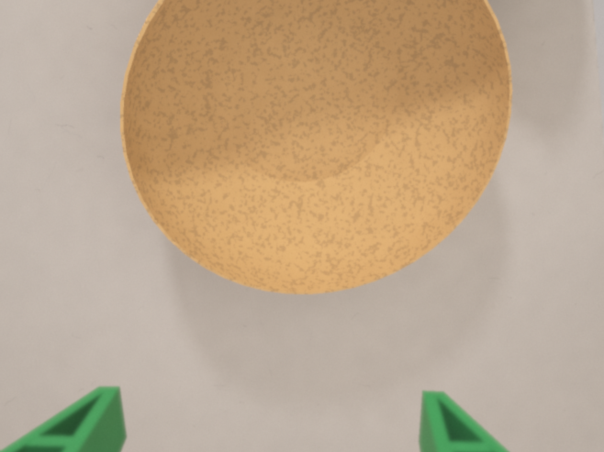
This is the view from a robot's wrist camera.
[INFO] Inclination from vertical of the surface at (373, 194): 55 deg
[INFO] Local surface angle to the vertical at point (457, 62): 44 deg
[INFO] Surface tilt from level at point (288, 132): 0 deg
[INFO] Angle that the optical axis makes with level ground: 59 deg
